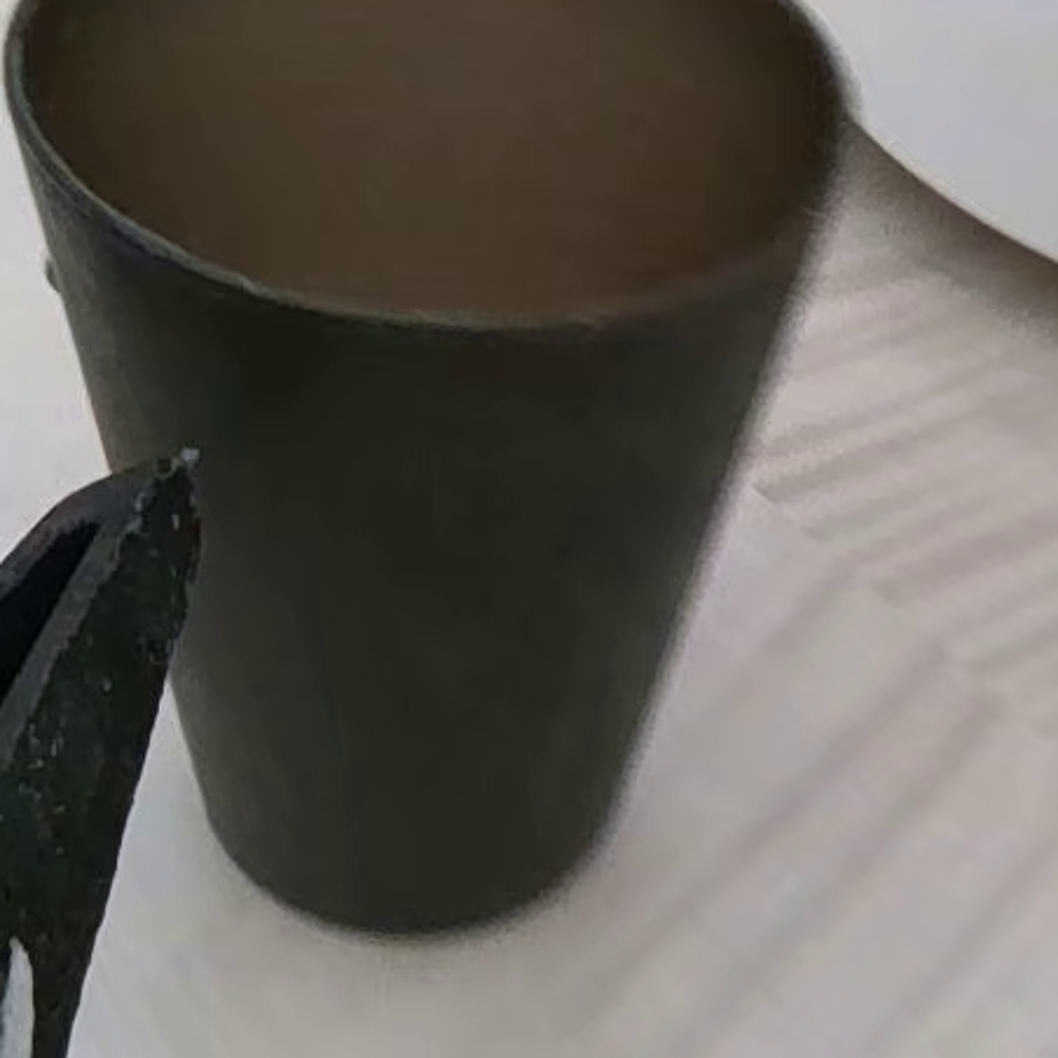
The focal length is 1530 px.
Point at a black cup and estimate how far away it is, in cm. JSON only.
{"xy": [436, 111], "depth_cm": 18.6}
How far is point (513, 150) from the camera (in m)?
0.188
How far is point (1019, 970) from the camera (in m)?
0.216
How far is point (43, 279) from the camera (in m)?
0.296
